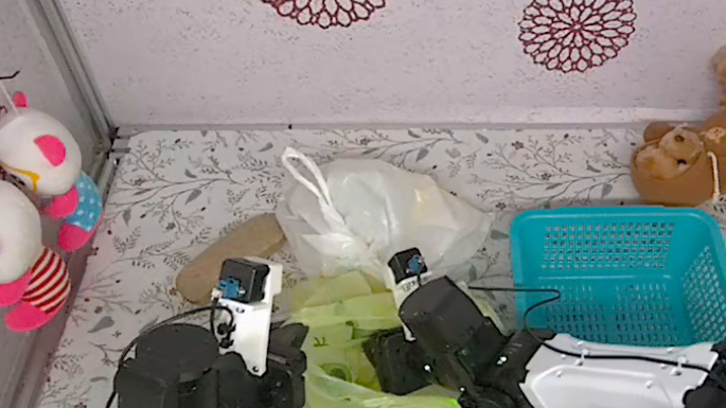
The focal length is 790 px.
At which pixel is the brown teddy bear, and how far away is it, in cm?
(676, 167), 107.5 cm
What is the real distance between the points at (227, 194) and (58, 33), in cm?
32.2
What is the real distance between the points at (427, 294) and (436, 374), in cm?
9.8
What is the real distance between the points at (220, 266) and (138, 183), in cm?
61.9
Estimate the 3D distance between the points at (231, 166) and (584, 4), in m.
0.574
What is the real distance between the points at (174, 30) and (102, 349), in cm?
45.9
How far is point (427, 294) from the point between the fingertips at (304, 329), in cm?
12.1
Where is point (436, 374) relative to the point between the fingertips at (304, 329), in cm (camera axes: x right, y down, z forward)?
12.4, 5.3, 4.7
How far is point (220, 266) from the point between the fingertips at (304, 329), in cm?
14.5
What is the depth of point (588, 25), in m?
1.154
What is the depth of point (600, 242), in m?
1.125
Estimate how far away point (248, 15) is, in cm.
112.6
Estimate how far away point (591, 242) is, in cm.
112.6
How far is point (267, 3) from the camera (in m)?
1.108
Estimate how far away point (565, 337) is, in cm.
68.1
